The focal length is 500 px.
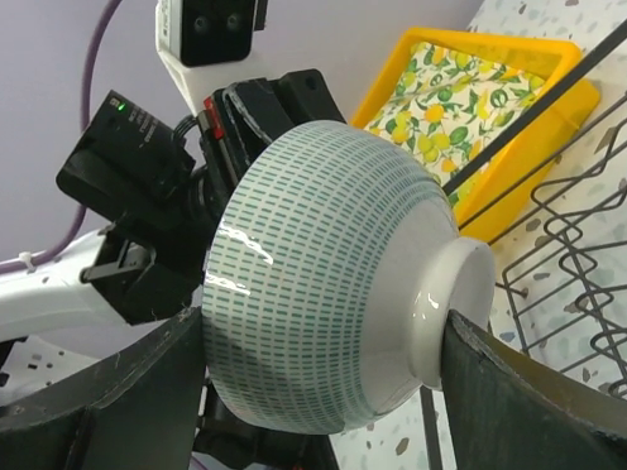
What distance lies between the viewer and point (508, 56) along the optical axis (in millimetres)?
505

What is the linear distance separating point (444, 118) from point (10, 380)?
51.1 centimetres

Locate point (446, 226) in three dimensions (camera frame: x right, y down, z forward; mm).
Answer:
(42, -2, 154)

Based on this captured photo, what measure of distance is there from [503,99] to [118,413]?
1.705 ft

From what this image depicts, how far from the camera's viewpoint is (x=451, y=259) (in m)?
0.138

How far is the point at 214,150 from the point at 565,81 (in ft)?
0.741

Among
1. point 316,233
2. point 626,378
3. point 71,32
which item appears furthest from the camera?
point 71,32

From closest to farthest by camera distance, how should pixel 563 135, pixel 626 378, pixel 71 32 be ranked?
pixel 626 378, pixel 563 135, pixel 71 32

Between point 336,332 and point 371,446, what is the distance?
42.1cm

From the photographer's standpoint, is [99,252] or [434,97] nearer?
[99,252]

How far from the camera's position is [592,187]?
400 mm

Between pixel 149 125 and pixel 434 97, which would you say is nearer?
pixel 149 125

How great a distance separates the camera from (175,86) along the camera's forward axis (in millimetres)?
695

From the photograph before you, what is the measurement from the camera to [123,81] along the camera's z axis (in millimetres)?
677

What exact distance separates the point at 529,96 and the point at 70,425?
0.505 m

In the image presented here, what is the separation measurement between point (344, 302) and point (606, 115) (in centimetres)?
35.5

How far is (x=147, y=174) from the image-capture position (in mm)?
280

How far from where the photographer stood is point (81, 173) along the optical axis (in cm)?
26.2

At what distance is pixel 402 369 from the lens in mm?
139

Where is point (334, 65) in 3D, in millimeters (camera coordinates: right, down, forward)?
(30, -244, 726)

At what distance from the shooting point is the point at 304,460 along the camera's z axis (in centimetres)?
56.6

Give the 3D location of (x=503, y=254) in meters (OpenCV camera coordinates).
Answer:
(0.176, 0.018, 0.455)

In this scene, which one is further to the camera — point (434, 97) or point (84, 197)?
point (434, 97)
